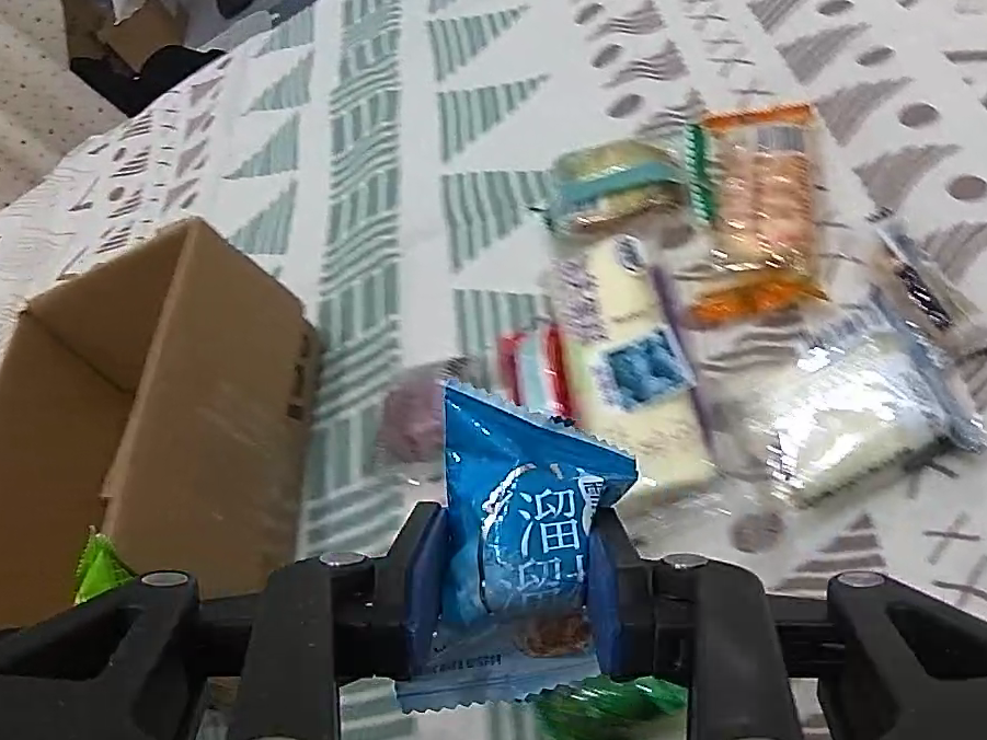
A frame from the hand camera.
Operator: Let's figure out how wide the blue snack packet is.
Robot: 2.6 centimeters.
